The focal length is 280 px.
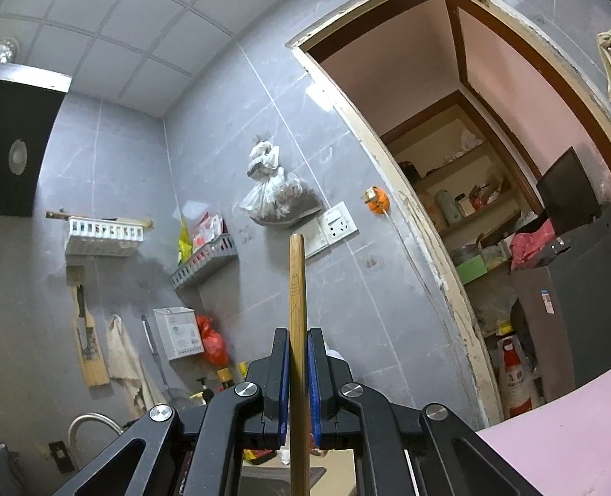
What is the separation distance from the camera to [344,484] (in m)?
0.334

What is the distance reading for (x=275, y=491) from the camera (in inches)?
16.47

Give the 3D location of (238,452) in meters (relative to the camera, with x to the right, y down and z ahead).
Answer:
(-0.017, 0.053, 0.055)

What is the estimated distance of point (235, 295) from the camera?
2.869 ft

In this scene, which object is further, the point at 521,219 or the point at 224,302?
the point at 521,219

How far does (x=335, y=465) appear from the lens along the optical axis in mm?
421

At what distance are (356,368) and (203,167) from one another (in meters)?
0.909

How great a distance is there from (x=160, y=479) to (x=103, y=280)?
85.3 cm

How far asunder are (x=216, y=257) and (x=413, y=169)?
5.287 feet

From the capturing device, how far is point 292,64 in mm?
843

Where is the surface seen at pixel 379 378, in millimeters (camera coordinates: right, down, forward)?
(189, 323, 614)

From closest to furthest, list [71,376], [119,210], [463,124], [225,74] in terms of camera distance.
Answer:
[71,376] < [119,210] < [225,74] < [463,124]

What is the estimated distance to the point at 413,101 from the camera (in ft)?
5.846

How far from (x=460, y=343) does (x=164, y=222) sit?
3.530ft

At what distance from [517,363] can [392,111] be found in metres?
1.917

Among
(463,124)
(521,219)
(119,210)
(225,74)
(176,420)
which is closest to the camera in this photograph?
(176,420)

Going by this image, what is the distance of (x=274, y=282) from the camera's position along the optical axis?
0.797 m

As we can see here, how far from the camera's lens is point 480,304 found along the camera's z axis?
5.083 ft

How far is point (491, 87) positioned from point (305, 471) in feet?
6.223

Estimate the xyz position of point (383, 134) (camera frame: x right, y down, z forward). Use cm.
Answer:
(59.0, -86.3, 190.0)

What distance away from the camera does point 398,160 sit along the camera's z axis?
1.973 meters

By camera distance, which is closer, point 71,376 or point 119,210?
point 71,376

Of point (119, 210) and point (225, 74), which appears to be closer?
point (119, 210)
